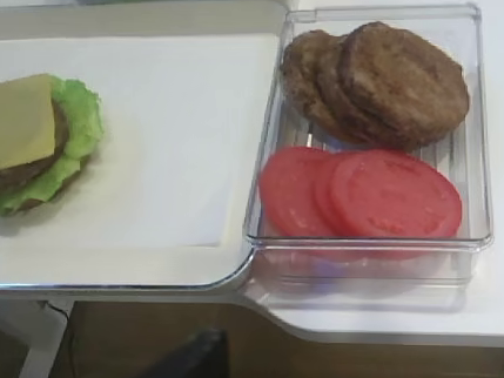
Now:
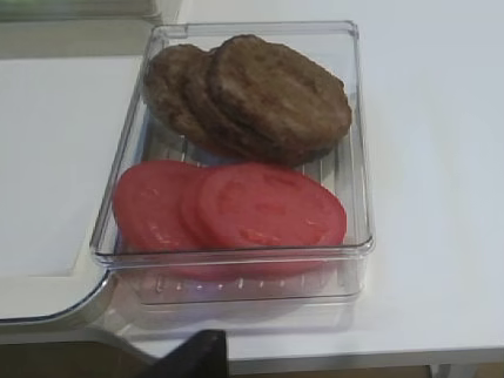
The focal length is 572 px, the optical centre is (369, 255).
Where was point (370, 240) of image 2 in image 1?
[489, 235]
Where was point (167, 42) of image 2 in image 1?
[299, 28]
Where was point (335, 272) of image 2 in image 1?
[449, 257]
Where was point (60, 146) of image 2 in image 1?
[203, 124]
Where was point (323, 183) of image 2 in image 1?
[439, 167]
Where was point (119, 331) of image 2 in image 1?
[259, 299]
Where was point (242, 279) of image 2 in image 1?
[366, 259]
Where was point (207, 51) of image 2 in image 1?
[335, 36]
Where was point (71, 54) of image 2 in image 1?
[208, 33]
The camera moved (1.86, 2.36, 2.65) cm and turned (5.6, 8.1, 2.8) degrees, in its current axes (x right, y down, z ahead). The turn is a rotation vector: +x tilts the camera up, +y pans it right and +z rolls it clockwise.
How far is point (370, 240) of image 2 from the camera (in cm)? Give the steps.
In image 1: (489, 235)
Lens distortion: small
With the camera's turn undone = (489, 235) rotated by (-5.6, -8.1, -2.8) degrees = (407, 287)
Parallax in y = 287 - 240 = 47 px
Pixels from centre = 287 - 255 = 32 px
Depth = (focal length * move down - pixels from centre * move ahead) / parallax = (572 * 2.36 - 32 * 2.65) / 47 = (1349.92 - 84.8) / 47 = 1265.12 / 47 = 26.9 cm
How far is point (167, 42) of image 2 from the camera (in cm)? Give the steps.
In image 1: (299, 28)
Lens distortion: small
With the camera's turn undone = (299, 28) rotated by (-5.6, -8.1, -2.8) degrees = (209, 91)
Parallax in y = 91 - 42 = 49 px
Pixels from centre = 91 - 255 = -164 px
Depth = (focal length * move down - pixels from centre * move ahead) / parallax = (572 * 2.36 - (-164) * 2.65) / 49 = (1349.92 - (-434.6)) / 49 = 1784.52 / 49 = 36.4 cm
